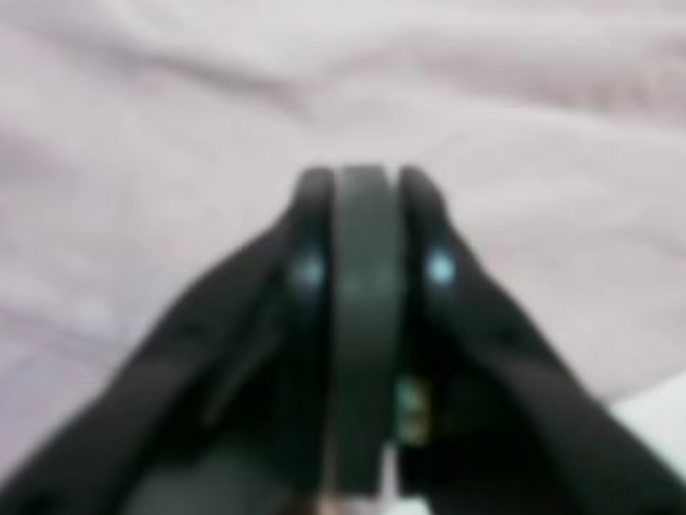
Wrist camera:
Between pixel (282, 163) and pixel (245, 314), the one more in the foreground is pixel (245, 314).
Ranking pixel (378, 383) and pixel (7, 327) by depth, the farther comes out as pixel (7, 327).
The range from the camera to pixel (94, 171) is 12.7cm.
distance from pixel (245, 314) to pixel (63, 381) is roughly 4.9cm
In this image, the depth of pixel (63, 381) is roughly 12.3cm.
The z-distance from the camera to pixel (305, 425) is 10.1cm.
